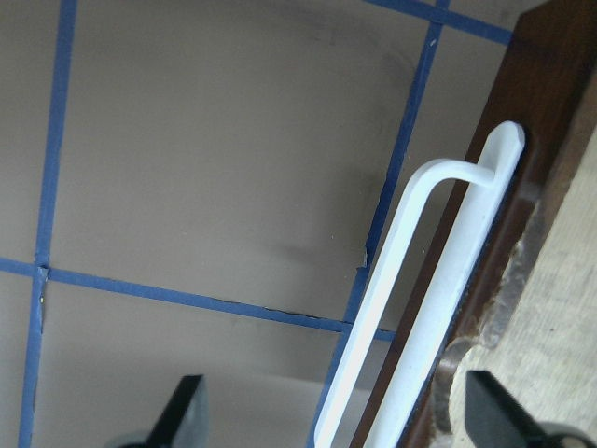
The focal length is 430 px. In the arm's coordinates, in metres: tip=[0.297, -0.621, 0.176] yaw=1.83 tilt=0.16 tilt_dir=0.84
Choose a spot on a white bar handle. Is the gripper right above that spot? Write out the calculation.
White bar handle: pixel (488, 176)
Where the gripper would land: (296, 248)
Offset right in the picture: about 0.070 m
Offset up in the picture: about 0.072 m
Picture right, in the arm's axes = (cos(yaw), sin(yaw)) = (cos(1.83), sin(1.83)) = (-0.256, 0.967)
Picture up, in the arm's axes = (-sin(yaw), cos(yaw)) = (-0.967, -0.256)
Move = offset right * picture right + offset up * picture up = 0.070 * (-0.256, 0.967) + 0.072 * (-0.967, -0.256) = (-0.088, 0.049) m
Target = tip + move = (0.297, -0.621) + (-0.088, 0.049) = (0.209, -0.572) m
Distance to move = sqrt((-0.088)^2 + 0.049^2) = 0.101 m
Lined up (within 0.02 m)? 0.101 >= 0.02, so no
